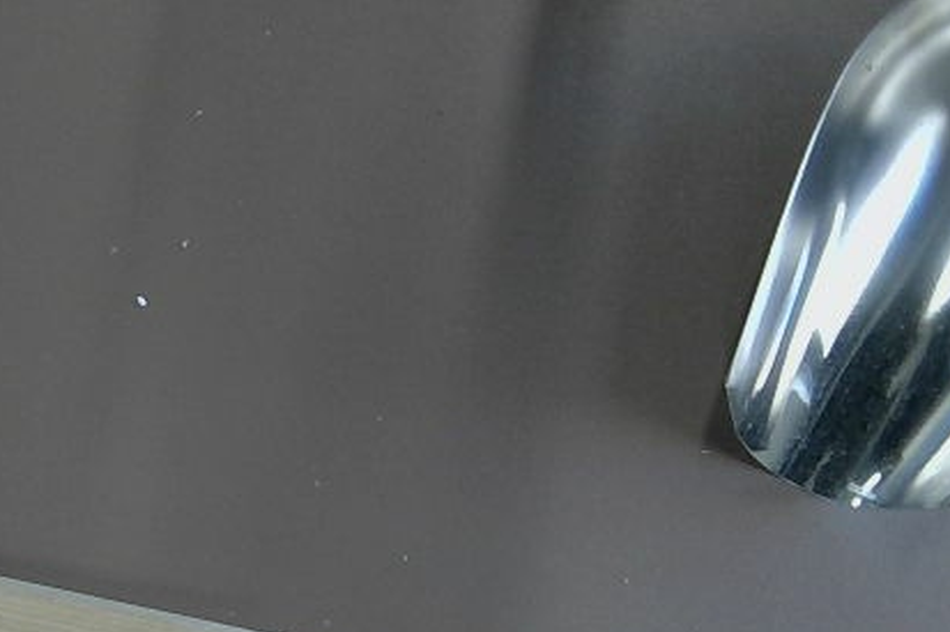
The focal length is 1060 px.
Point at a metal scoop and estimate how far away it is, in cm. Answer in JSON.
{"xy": [916, 327], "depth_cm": 28.7}
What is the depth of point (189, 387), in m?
0.345
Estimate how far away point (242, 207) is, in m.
0.343
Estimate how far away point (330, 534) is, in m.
0.336
